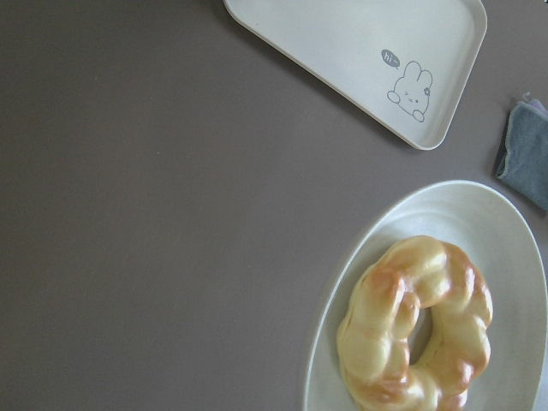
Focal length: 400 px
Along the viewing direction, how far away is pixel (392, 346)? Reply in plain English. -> Looking through the camera, pixel (392, 346) is about 7.2 in away.
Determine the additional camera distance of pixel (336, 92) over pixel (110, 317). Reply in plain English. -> Subtracting the depth of pixel (110, 317) from that of pixel (336, 92) gives 3.6 in.
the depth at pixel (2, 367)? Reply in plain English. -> Pixel (2, 367) appears at a camera distance of 12.5 in.
